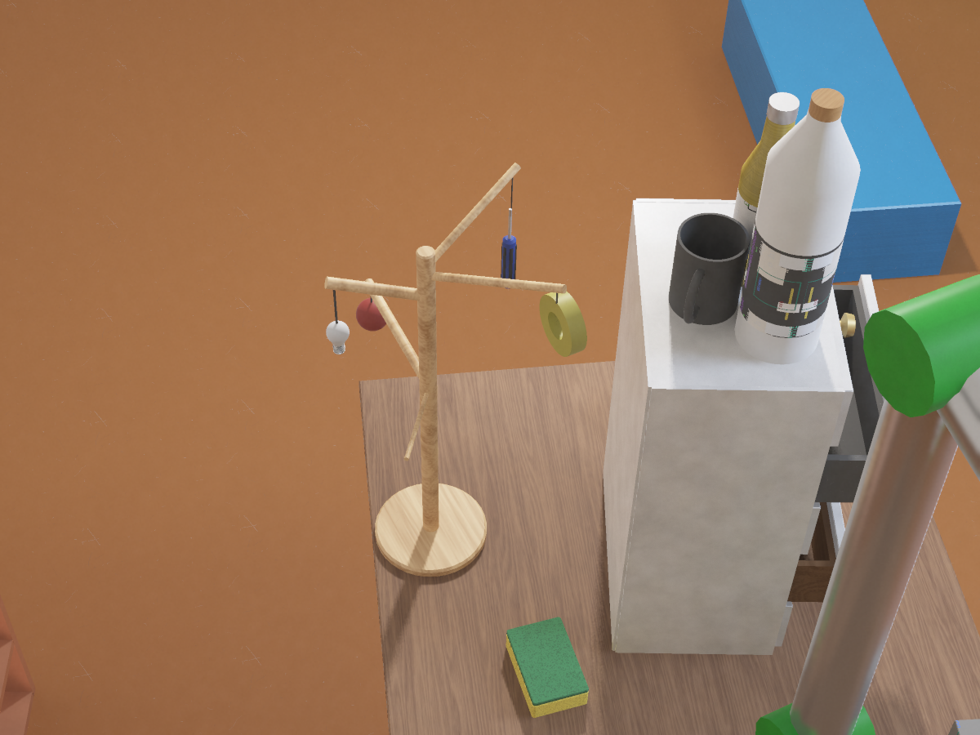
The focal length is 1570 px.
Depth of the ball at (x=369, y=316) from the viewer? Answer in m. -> ~1.99 metres
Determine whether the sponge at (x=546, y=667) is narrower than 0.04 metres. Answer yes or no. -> no
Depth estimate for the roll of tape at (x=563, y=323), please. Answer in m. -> ~1.67 metres
